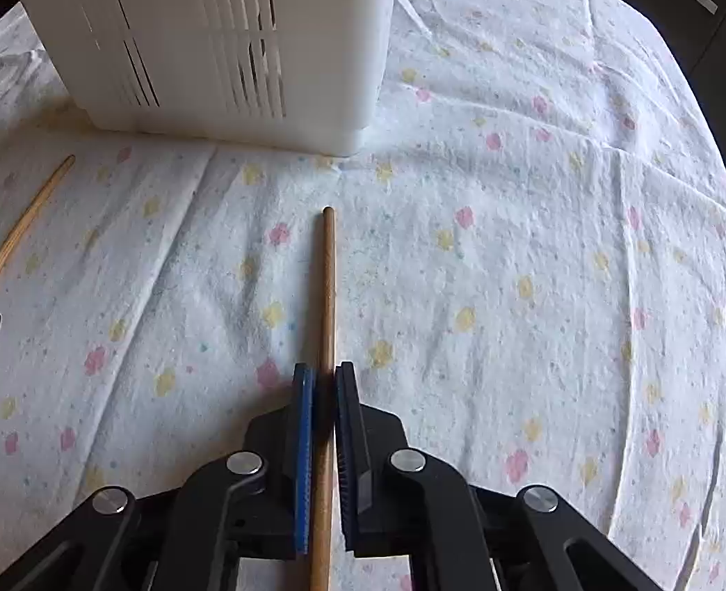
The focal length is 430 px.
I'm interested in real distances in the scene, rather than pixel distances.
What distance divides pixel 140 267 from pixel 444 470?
122 millimetres

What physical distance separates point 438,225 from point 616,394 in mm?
93

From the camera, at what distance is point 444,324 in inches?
5.56

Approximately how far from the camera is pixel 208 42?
114mm

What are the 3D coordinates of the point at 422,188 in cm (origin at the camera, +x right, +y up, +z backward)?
(2.4, 4.1, -16.2)

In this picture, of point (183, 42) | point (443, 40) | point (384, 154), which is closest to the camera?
point (183, 42)

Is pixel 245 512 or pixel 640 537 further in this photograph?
pixel 640 537

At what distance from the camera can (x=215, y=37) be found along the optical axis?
0.111m

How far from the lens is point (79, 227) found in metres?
0.144

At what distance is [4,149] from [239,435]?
198 millimetres

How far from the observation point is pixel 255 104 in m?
0.139

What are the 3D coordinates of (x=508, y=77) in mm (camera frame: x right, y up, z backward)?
(79, 112, -195)

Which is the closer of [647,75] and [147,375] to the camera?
[147,375]

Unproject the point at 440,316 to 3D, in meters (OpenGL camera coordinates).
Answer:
(0.026, -0.007, -0.142)

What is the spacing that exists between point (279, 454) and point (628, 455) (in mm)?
124

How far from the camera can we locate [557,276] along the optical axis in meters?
0.152

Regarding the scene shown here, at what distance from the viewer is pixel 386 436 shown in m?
0.097

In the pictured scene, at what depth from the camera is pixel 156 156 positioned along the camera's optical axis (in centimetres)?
15.7

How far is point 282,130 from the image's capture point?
15.1cm

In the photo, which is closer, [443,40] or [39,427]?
[39,427]

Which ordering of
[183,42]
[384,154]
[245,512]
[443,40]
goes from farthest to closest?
[443,40] > [384,154] > [183,42] > [245,512]

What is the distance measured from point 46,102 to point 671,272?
0.330 m

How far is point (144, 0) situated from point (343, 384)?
13.2cm
